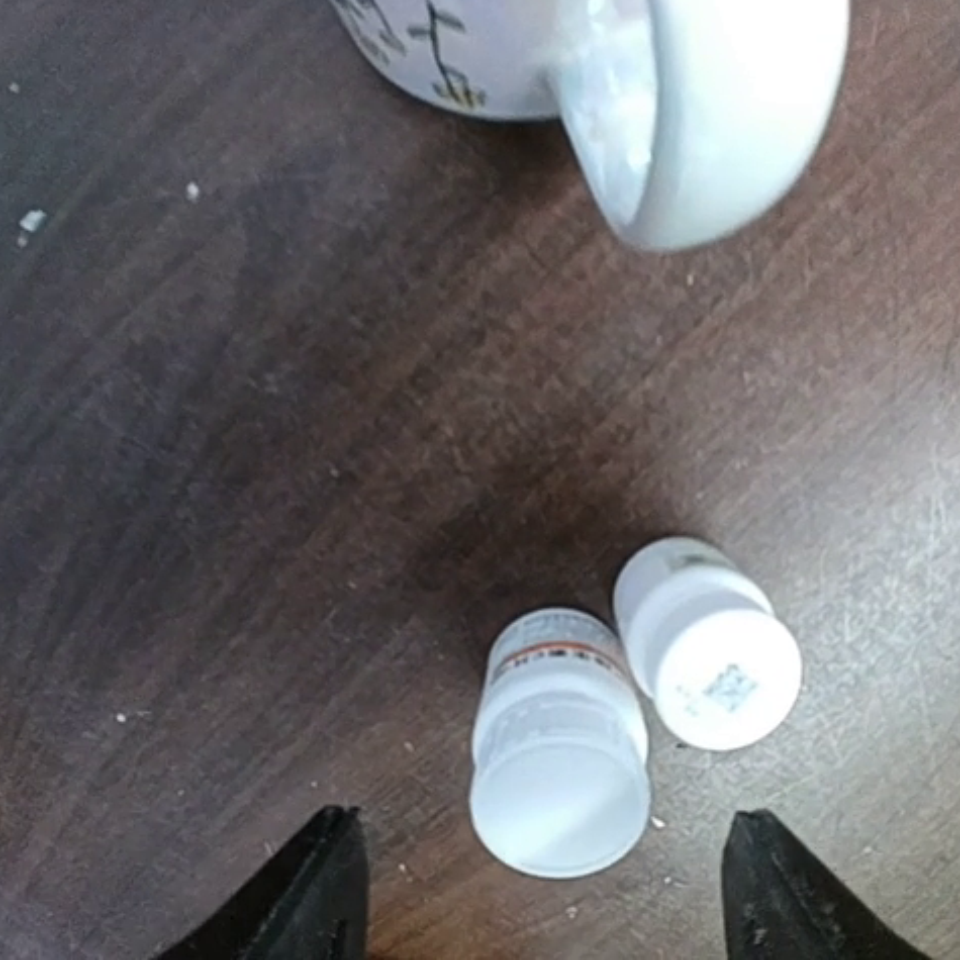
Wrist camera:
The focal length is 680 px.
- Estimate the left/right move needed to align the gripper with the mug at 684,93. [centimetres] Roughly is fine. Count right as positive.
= 1
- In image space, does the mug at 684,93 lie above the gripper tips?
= yes
